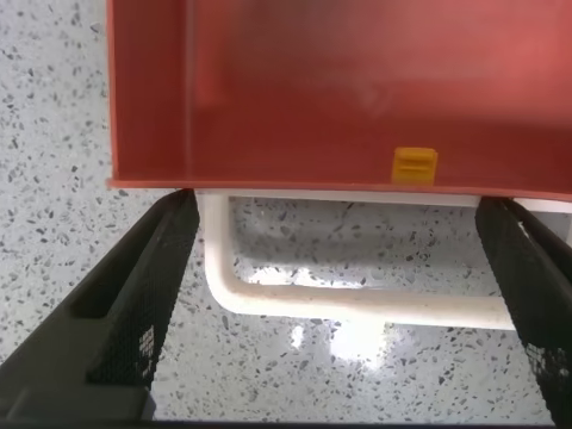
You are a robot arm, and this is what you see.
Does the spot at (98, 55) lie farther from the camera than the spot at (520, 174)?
yep
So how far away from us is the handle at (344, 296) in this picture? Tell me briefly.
Looks like 166 millimetres.
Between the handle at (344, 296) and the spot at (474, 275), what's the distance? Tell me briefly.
It comes to 67 millimetres.
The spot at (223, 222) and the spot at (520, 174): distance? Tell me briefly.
I get 126 millimetres.
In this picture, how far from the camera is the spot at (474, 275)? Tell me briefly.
180 millimetres, roughly.
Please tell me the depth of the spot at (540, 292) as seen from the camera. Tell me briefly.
Close to 86 millimetres.
